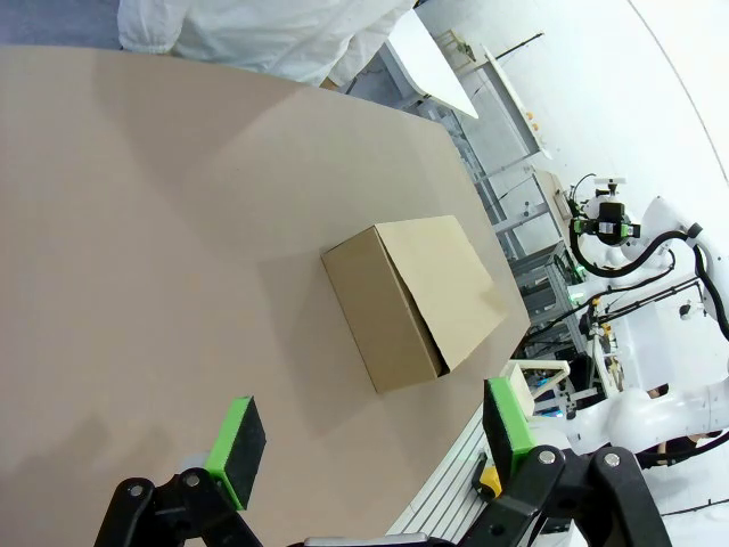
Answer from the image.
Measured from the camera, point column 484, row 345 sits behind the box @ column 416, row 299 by 0.321m.
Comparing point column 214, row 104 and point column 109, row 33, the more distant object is point column 109, row 33.
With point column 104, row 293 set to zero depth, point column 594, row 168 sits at 3.117m.
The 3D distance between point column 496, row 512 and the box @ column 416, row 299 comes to 0.367m.
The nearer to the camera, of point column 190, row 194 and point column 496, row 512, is point column 496, row 512.
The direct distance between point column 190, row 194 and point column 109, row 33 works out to 1.468m.
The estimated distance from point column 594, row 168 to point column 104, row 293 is 4.046m.
